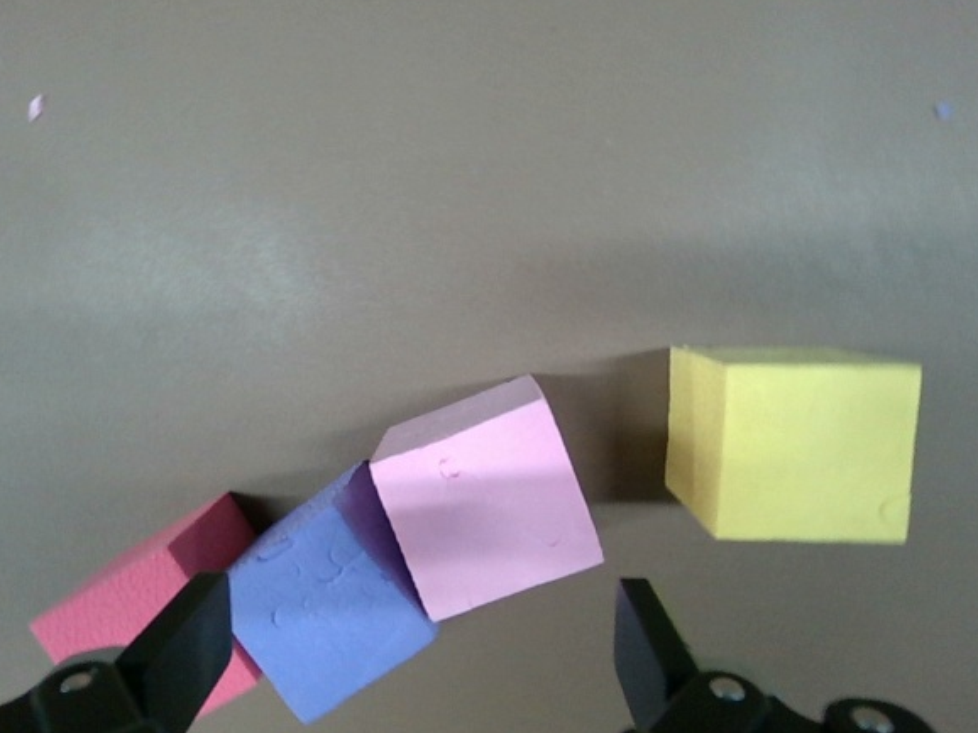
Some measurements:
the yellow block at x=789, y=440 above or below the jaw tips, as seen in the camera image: above
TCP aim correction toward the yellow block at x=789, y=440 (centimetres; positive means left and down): [-11.6, -3.3]
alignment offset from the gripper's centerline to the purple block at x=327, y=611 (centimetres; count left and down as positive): [3.8, 2.9]
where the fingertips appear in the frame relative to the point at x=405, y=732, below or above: above
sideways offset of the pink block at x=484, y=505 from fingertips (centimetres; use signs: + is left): -1.7
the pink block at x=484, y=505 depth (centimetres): 21.9
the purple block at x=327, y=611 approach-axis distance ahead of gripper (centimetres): 6.0
